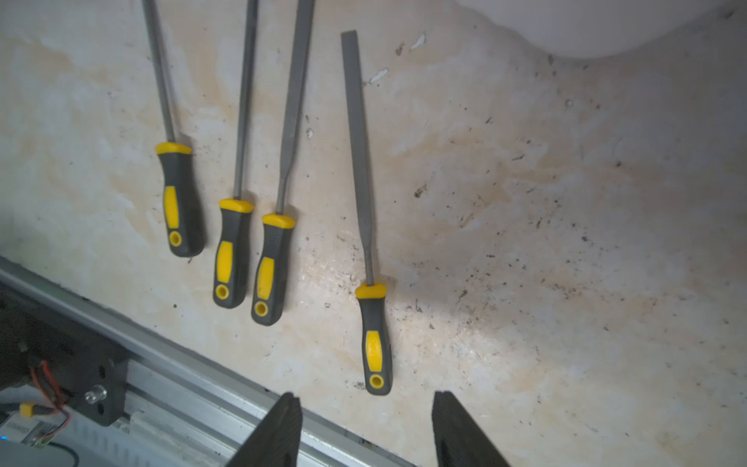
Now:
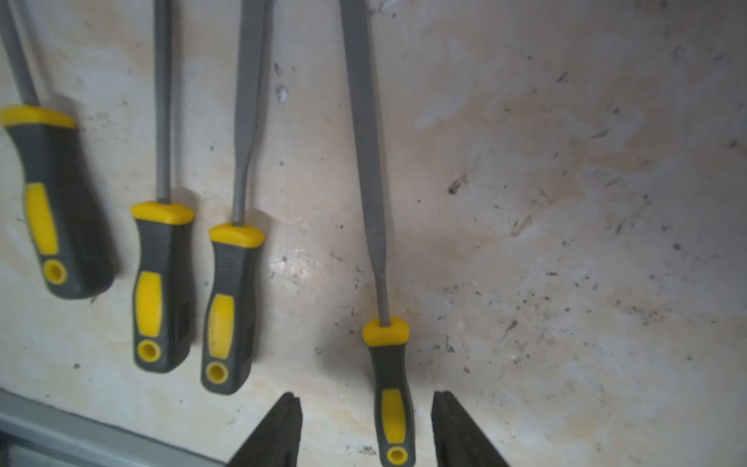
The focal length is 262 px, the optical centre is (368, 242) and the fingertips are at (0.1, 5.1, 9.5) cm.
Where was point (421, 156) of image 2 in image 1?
[396, 172]
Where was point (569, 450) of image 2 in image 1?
[515, 400]
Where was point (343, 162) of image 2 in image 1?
[346, 175]
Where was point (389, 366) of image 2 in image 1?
[370, 314]
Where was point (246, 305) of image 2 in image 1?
[281, 266]
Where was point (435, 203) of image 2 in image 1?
[406, 203]
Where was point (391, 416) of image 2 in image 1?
[373, 351]
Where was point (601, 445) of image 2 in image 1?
[541, 398]
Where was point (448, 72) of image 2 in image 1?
[412, 119]
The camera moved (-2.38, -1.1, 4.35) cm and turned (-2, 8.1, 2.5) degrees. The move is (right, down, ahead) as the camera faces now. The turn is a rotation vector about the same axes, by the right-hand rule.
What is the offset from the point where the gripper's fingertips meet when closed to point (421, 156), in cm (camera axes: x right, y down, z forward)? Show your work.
Same point in image 1: (396, 172)
Lens distortion: small
With the camera's turn undone = (396, 172) rotated by (2, -8.1, -2.5) degrees = (356, 162)
Disparity in x = 356 - 421 = -65 px
Pixels from centre = 356 - 368 = -12 px
Depth = (focal length × move right - pixels from centre × move ahead) / disparity = (262 × (-2.38) - (-12) × 4.35) / (-65) = (-623.56 - (-52.2)) / (-65) = -571.36 / (-65) = 8.8 cm
Right of the camera ≈ 1.8 cm
Down from the camera ≈ -2.7 cm
Offset = (right, down, depth) - fingertips = (1.8, -2.7, 8.8) - (0.1, 5.1, 9.5) = (1.7, -7.8, -0.7) cm
Between the fingers? no
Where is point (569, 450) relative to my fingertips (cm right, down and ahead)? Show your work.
Same point in image 1: (515, 400)
Lens distortion: small
With the camera's turn undone = (515, 400) rotated by (2, -8.1, -2.5) degrees = (473, 373)
Disparity in x = 473 - 569 = -96 px
Pixels from centre = 473 - 368 = 105 px
Depth = (focal length × move right - pixels from centre × move ahead) / disparity = (262 × (-2.38) - 105 × 4.35) / (-96) = (-623.56 - 456.75) / (-96) = -1080.31 / (-96) = 11.3 cm
Right of the camera ≈ 8.7 cm
Down from the camera ≈ 8.4 cm
Offset = (right, down, depth) - fingertips = (8.7, 8.4, 11.3) - (0.1, 5.1, 9.5) = (8.6, 3.3, 1.8) cm
Between the fingers? no
